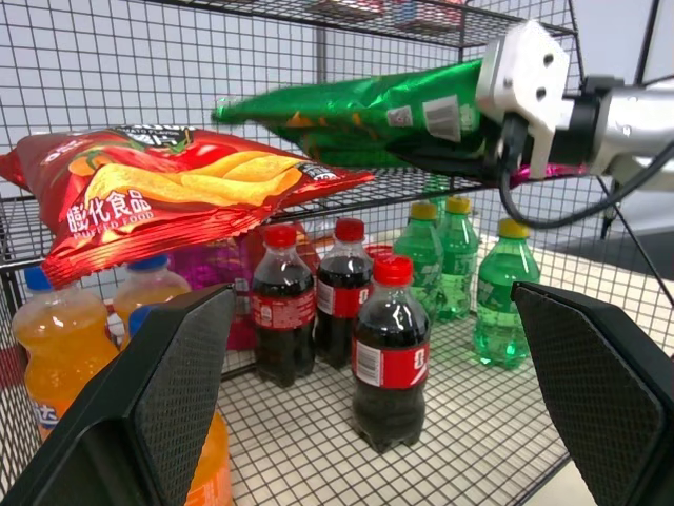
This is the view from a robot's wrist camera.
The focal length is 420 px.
> What's farther from the viewpoint: point (x=447, y=441) or the bag at pixel (x=358, y=110)?
point (x=447, y=441)
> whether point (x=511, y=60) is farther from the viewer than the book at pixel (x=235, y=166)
The camera can't see the book from here.
> Compute the depth of point (x=534, y=359) in camera coordinates. (in inches)
3.7 inches
